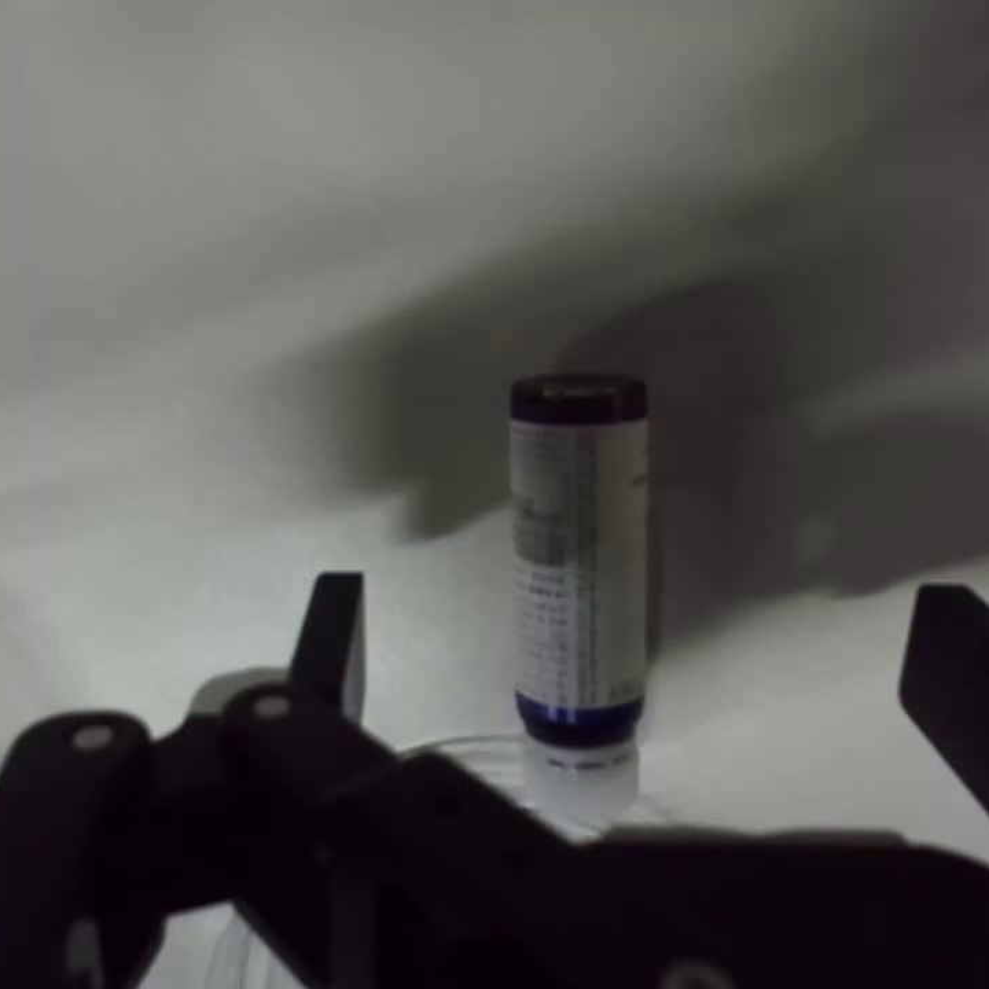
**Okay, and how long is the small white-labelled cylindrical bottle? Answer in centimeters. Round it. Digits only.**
7

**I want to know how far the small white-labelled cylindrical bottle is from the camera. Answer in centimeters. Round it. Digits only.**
18

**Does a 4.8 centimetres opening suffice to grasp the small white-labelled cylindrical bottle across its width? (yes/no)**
Yes.

